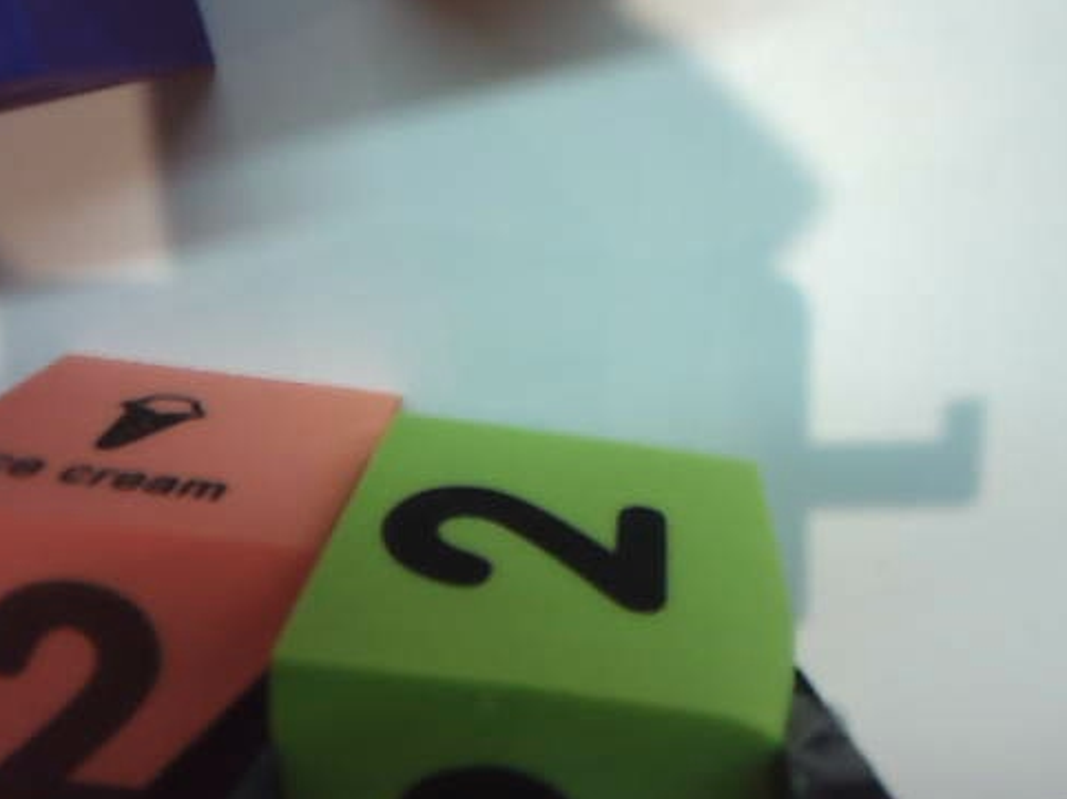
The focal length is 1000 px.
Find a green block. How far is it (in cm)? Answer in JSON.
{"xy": [539, 636], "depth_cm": 9.0}
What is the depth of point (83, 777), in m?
0.090
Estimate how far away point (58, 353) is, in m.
0.152
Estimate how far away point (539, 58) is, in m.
0.146
